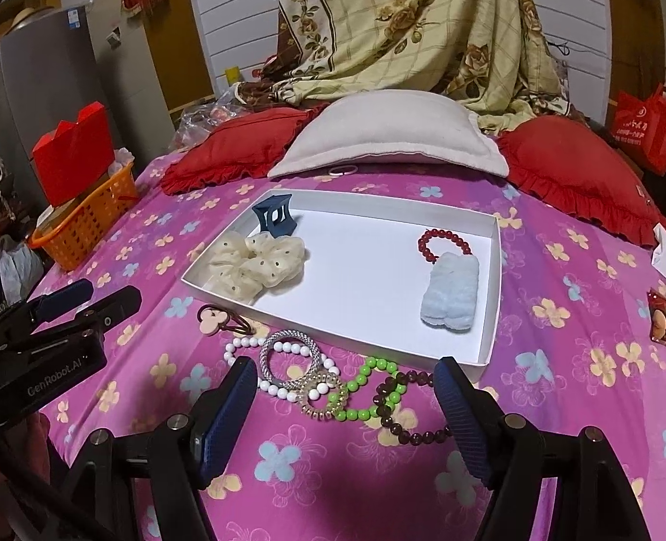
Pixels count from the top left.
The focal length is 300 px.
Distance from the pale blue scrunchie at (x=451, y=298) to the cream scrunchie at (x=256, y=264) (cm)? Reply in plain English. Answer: ~20.0 centimetres
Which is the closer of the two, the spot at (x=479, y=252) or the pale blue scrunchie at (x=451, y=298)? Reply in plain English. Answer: the pale blue scrunchie at (x=451, y=298)
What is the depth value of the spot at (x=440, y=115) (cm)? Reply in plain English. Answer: 44.9 centimetres, roughly.
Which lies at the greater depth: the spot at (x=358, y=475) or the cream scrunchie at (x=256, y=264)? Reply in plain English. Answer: I think the cream scrunchie at (x=256, y=264).
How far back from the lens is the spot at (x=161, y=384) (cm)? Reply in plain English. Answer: Somewhere near 25.8 centimetres.
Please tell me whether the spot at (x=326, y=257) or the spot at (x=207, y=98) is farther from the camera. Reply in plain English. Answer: The spot at (x=207, y=98), it's more distant.
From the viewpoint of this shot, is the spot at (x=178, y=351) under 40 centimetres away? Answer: Yes.
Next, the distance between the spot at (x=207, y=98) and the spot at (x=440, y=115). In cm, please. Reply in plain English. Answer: Roughly 122.6 centimetres in a straight line.
